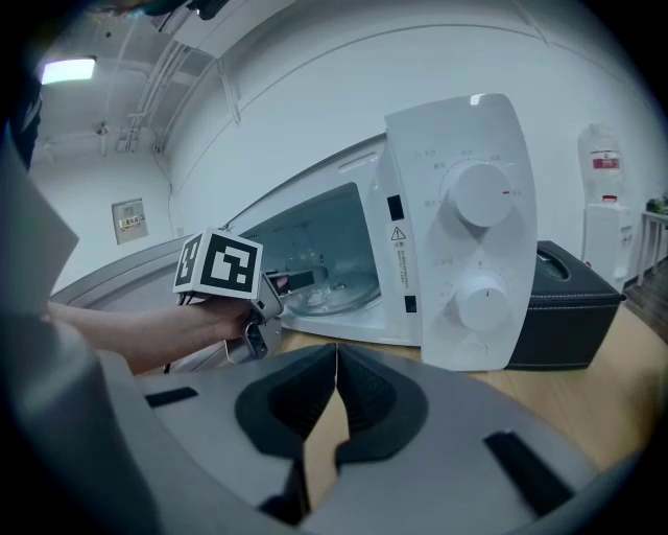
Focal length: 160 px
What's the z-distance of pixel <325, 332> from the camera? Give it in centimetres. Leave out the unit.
25.6
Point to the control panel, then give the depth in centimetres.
<470, 240>, 8.9 centimeters
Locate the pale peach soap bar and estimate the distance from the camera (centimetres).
No pale peach soap bar in this image
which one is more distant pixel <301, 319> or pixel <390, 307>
pixel <301, 319>
